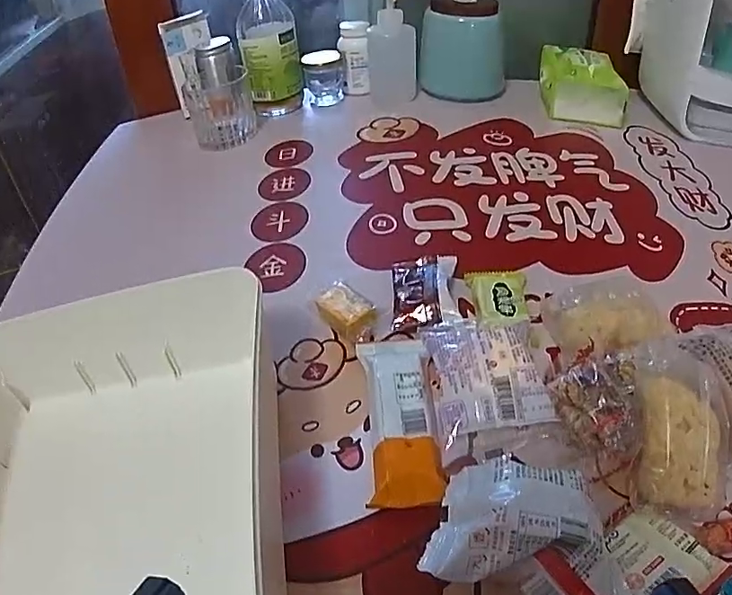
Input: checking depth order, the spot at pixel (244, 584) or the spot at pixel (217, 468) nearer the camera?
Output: It looks like the spot at pixel (244, 584) is nearer.
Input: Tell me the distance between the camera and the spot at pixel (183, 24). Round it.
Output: I'd estimate 67 cm.
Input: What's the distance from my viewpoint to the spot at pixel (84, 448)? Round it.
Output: 36 cm from the camera.
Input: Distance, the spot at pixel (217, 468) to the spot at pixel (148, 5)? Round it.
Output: roughly 65 cm
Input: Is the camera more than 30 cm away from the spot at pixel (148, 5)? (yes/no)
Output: yes
